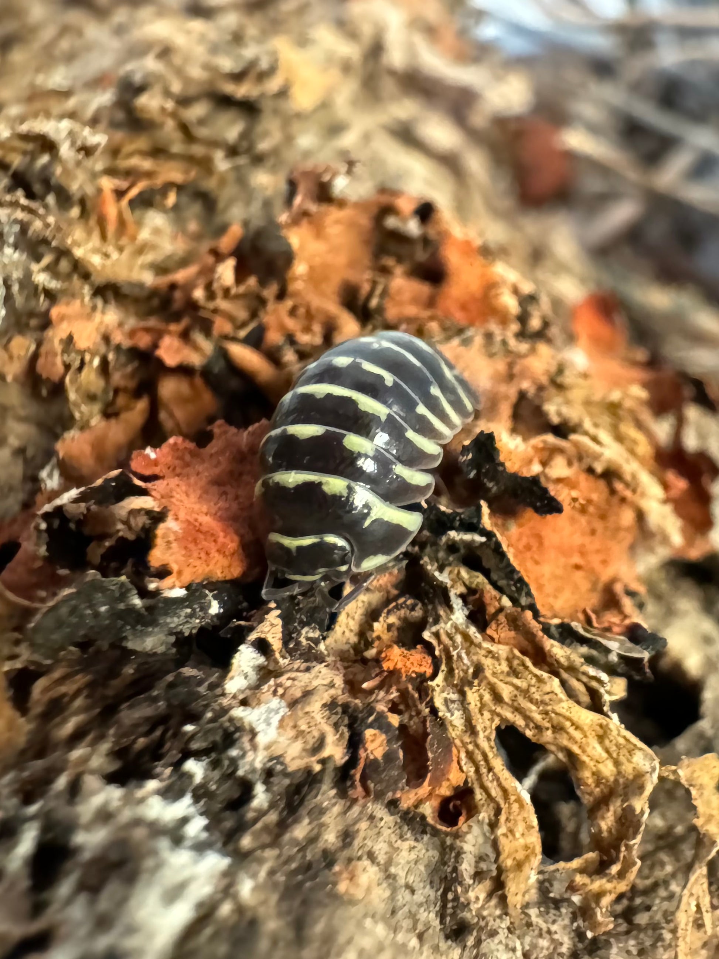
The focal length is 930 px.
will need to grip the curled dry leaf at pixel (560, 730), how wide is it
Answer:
That'd be about 0.006 m.
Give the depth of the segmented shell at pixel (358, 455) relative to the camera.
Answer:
0.035 m or so.
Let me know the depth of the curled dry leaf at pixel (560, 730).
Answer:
Depth: 0.034 m.
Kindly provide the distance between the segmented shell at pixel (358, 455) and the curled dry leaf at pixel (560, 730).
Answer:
I'd say 0.012 m.
